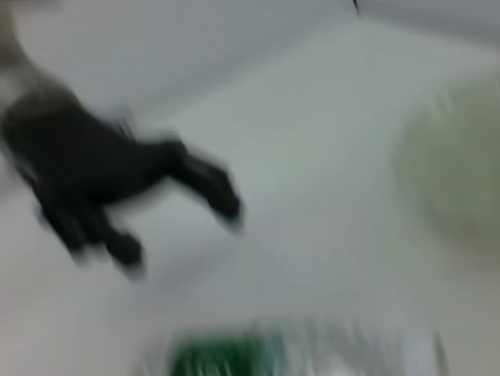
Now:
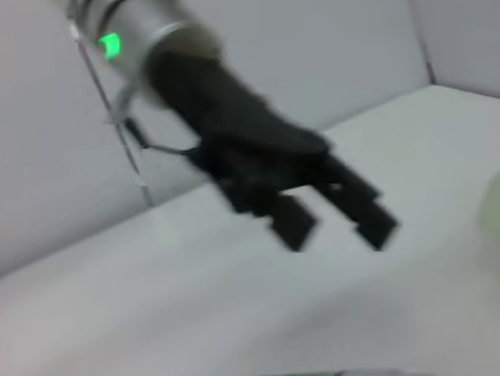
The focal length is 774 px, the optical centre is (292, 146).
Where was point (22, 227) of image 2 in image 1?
out of view
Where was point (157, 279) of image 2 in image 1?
hidden
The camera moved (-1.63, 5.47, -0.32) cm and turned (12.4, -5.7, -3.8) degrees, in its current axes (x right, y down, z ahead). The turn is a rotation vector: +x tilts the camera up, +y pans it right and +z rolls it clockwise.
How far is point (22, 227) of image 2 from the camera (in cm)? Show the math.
Match in image 1: out of view, so can't triangulate
Depth ≈ 89.7 cm
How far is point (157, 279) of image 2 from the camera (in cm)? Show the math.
Match in image 1: hidden, so can't triangulate
Depth ≈ 75.2 cm
